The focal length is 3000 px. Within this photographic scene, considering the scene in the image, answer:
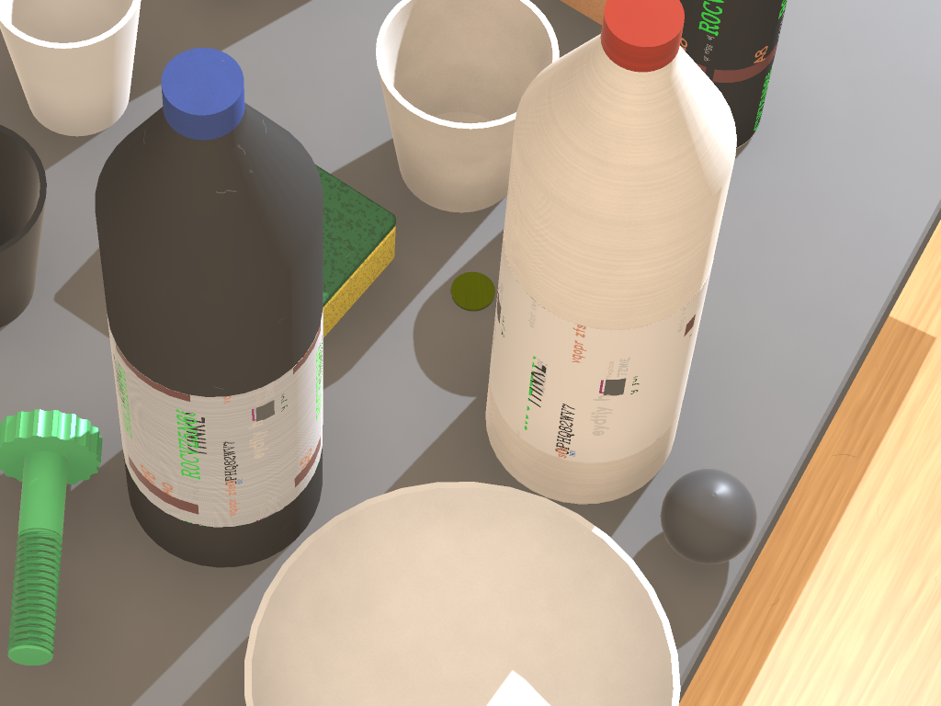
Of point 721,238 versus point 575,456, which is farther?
point 721,238

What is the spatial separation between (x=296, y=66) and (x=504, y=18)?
0.409ft

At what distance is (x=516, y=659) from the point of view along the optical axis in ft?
4.32

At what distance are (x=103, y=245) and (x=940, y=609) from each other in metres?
1.31

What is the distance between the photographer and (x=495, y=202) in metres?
1.44

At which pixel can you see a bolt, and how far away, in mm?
(44, 477), 1318 mm

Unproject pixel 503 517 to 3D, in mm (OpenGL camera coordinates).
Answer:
(14, -72, -1321)

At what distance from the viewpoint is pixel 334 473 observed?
1363mm

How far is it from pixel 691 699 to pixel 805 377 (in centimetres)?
92.8

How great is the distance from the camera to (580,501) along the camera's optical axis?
135.9 centimetres

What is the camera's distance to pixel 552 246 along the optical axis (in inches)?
46.85

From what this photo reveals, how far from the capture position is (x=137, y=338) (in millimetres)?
1184

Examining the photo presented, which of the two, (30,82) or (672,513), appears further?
(30,82)

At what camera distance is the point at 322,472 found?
1348mm

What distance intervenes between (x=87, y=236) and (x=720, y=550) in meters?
0.34

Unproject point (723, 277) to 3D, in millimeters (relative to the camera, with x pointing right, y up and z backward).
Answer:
(120, 36, -1426)

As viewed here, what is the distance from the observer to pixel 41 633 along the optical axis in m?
1.28
